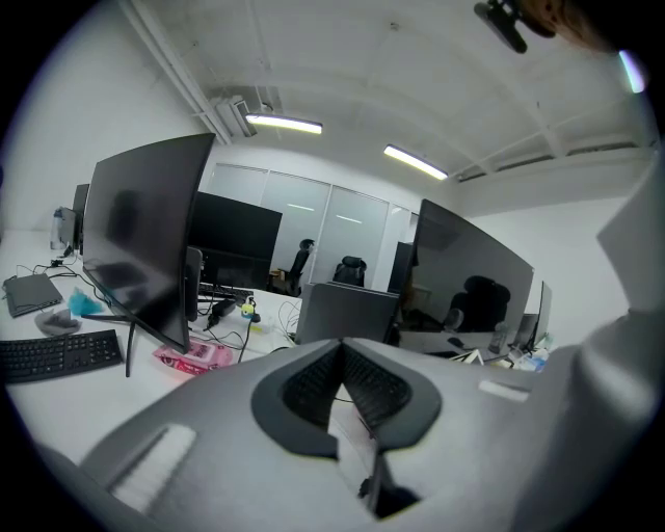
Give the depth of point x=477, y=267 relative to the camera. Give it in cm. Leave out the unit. 28.2
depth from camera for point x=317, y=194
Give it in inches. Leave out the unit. 103.0
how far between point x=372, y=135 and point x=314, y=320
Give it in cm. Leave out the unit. 360.3
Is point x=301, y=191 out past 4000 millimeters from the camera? no
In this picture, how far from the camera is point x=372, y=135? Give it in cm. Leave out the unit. 258.4
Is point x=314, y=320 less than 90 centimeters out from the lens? yes
